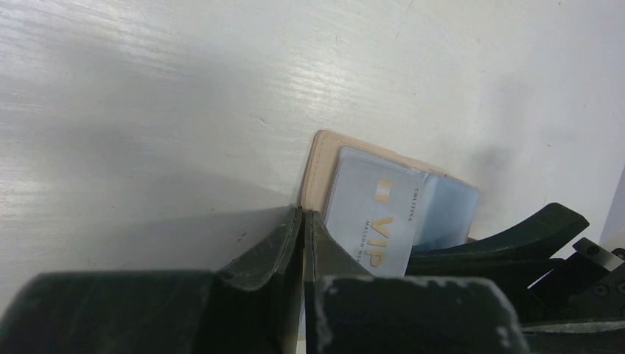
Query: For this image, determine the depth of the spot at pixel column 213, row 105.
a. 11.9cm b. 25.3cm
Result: a. 11.9cm
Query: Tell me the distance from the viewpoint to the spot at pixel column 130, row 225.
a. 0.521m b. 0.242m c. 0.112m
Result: c. 0.112m
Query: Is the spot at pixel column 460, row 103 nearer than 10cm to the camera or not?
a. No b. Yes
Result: a. No
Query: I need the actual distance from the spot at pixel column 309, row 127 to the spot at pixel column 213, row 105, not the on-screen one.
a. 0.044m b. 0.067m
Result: a. 0.044m
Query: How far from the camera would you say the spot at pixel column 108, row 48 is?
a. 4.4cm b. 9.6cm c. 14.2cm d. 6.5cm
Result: b. 9.6cm
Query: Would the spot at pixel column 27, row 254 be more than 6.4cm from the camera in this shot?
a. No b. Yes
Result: b. Yes
